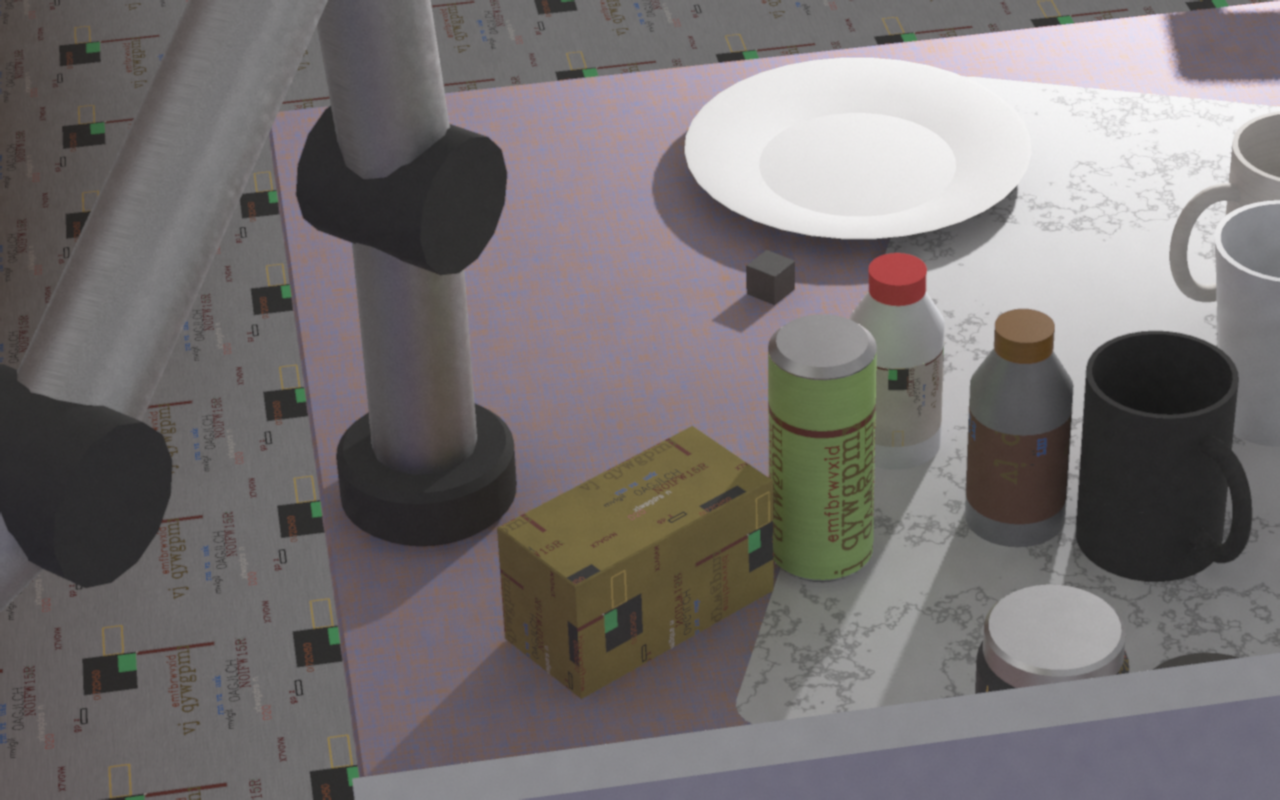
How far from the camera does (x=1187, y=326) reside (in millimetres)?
1773

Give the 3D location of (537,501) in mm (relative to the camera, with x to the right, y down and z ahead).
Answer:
(-54, 53, 1662)

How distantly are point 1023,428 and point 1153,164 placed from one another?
393 mm

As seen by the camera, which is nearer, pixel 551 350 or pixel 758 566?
pixel 758 566

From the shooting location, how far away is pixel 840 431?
1541 millimetres

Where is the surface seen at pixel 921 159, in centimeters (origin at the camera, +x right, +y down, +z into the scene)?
(17.1, -14.6, 191.8)

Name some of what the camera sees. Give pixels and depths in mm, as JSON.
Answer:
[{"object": "bottle", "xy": [1019, 435], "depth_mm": 1576}, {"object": "mug", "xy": [1158, 460], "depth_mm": 1548}]

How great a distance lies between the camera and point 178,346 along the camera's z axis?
343.1 cm

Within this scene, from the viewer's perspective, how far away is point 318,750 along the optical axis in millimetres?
2897

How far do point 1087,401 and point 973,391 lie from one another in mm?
58

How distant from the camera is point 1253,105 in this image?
6.448ft

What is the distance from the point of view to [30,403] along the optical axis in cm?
127.2

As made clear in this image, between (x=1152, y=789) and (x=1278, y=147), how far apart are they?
0.794 metres

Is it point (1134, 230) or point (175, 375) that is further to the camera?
point (175, 375)

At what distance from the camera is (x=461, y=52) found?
3.933 meters

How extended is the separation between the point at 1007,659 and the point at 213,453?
80.28 inches

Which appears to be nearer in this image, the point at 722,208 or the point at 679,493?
the point at 679,493

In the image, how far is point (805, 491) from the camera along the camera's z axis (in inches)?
61.53
